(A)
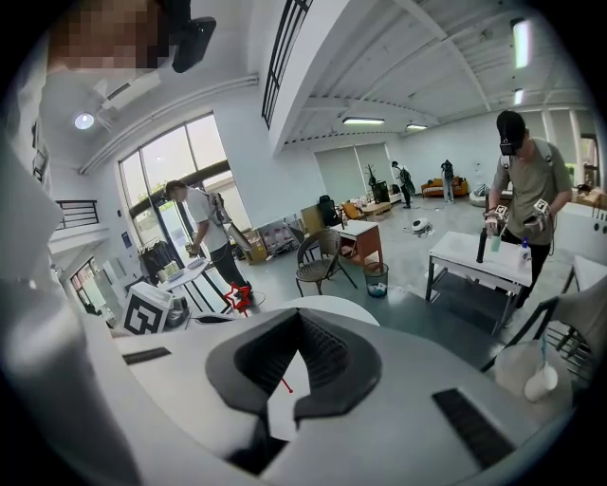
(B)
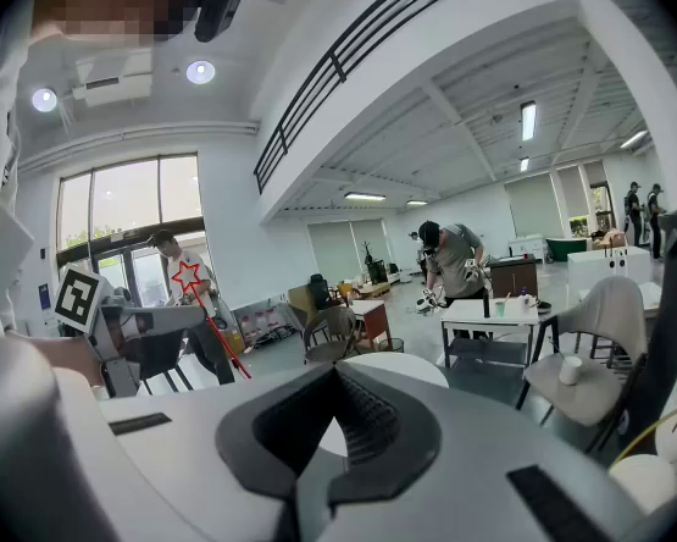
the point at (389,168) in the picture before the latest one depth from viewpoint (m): 4.7
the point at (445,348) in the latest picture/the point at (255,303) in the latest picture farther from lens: point at (255,303) in the latest picture
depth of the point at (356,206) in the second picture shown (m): 5.6
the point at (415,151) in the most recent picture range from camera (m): 2.7
